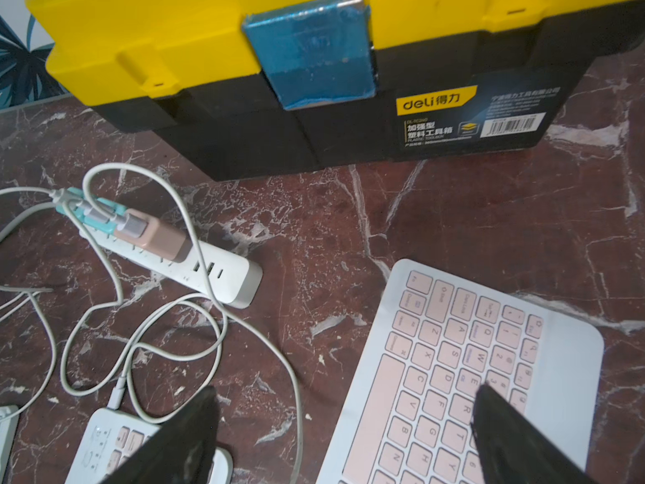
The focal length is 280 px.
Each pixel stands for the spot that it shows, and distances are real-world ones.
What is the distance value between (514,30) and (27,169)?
62.6 centimetres

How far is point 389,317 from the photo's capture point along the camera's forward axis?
0.226 metres

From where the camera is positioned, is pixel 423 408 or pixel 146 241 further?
pixel 146 241

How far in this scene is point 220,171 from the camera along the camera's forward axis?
30.4 centimetres

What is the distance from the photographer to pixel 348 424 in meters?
0.210

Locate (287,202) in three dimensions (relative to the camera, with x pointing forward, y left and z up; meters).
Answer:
(0.298, 0.036, 0.039)

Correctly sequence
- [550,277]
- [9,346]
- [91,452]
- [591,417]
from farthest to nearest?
1. [9,346]
2. [91,452]
3. [550,277]
4. [591,417]

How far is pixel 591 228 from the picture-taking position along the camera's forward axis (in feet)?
0.675

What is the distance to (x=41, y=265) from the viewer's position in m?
0.373

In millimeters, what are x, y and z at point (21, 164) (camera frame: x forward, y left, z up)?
(464, 458, 110)

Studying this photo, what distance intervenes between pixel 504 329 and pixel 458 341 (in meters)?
0.034

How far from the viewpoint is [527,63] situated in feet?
0.499

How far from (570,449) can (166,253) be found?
328mm

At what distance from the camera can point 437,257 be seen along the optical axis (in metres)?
0.234

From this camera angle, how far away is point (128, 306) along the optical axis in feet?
1.026

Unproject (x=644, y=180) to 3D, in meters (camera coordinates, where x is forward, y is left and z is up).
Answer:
(0.205, -0.258, 0.045)

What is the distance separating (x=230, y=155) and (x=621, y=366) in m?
0.343

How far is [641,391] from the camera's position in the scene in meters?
0.168

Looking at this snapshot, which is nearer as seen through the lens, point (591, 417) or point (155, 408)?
point (591, 417)

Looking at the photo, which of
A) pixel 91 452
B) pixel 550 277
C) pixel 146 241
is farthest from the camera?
pixel 91 452

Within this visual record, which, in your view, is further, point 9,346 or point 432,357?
point 9,346

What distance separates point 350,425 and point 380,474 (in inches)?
1.34

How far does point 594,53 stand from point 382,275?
0.612ft
